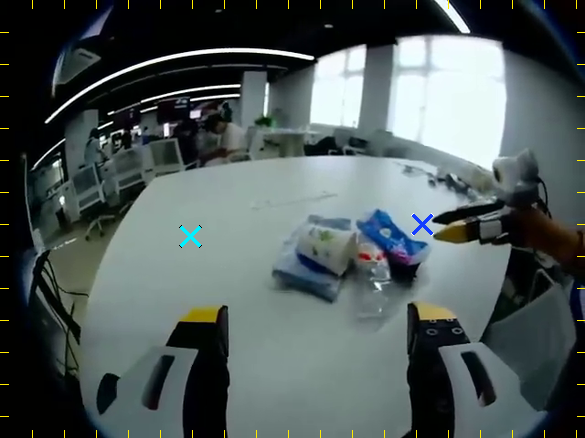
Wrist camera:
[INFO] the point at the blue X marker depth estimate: 0.517 m
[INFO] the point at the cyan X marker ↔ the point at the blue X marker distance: 0.625 m
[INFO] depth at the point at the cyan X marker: 0.381 m
